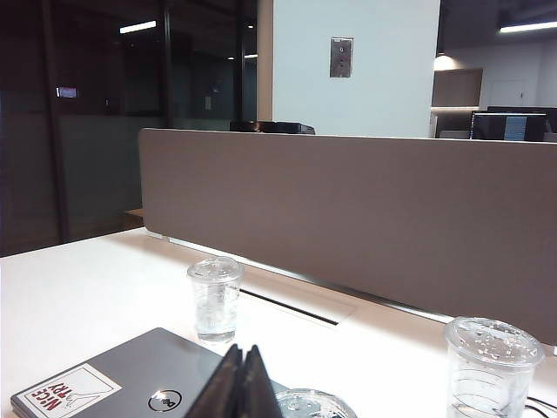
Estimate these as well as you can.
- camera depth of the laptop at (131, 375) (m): 0.55
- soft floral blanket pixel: Not in frame.
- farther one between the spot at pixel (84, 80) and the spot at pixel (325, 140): spot at pixel (84, 80)
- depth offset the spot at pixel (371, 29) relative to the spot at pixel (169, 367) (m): 1.79
